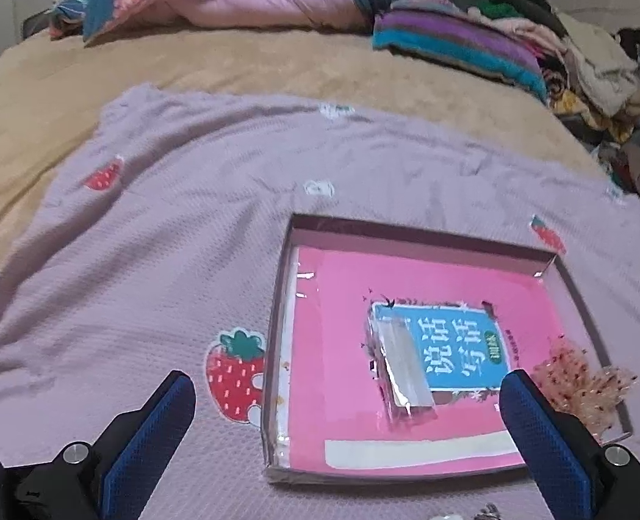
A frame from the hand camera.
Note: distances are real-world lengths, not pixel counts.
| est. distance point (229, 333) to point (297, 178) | 210 millimetres. |
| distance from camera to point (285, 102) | 553 millimetres. |
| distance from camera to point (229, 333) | 279 millimetres. |
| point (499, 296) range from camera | 355 millimetres. |
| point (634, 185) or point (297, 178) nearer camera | Point (297, 178). |
